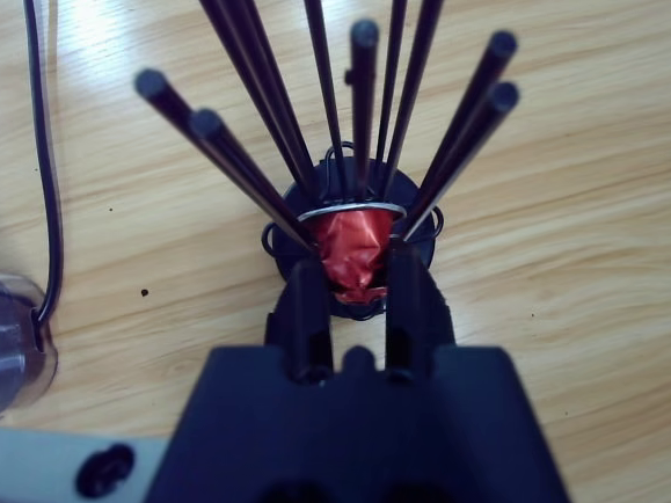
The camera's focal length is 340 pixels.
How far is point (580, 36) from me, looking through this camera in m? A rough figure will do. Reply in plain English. That's 0.25 m.
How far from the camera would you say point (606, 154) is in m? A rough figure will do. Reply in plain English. It's about 0.24 m away.
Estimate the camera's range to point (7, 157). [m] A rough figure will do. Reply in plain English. The depth is 0.26 m.
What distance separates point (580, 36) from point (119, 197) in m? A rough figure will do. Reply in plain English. I'd say 0.35 m.
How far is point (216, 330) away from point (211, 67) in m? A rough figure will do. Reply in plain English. About 0.19 m.
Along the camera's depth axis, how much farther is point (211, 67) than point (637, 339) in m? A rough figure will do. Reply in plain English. Point (211, 67) is 0.04 m farther back.
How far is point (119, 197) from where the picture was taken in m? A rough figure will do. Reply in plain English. Its depth is about 0.25 m.
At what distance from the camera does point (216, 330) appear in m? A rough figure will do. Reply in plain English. Approximately 0.24 m.
